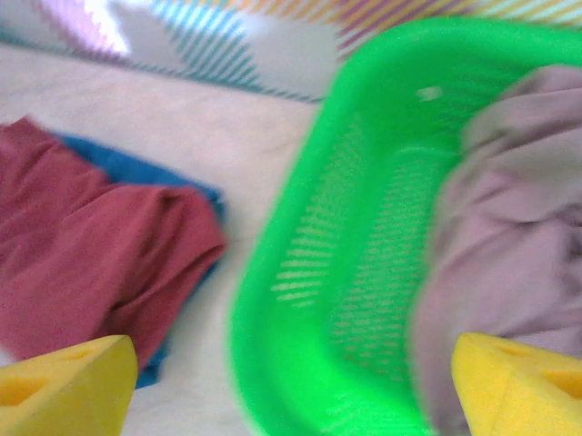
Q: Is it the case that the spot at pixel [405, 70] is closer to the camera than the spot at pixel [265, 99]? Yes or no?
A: yes
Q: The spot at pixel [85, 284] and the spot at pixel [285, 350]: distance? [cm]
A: Close to 13.8 centimeters.
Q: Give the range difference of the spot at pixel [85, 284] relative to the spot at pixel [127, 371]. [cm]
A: The spot at pixel [85, 284] sits 14.2 centimeters further back.
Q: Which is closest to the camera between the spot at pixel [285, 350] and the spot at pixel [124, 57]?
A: The spot at pixel [285, 350] is in front.
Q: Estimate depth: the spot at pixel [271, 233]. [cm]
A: Maybe 19.6 centimeters.
